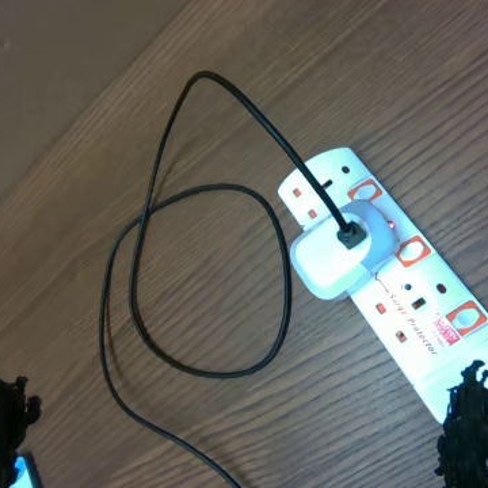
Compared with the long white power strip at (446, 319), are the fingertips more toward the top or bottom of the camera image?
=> Bottom.
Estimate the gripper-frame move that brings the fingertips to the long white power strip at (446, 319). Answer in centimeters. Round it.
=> right 13 / down 9 / forward 16
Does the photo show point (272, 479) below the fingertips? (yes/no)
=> Yes.
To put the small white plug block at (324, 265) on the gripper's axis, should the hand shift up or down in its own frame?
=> down
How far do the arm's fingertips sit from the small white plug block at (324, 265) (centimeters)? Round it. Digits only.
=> 21
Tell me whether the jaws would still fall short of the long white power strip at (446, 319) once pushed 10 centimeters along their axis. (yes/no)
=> Yes.
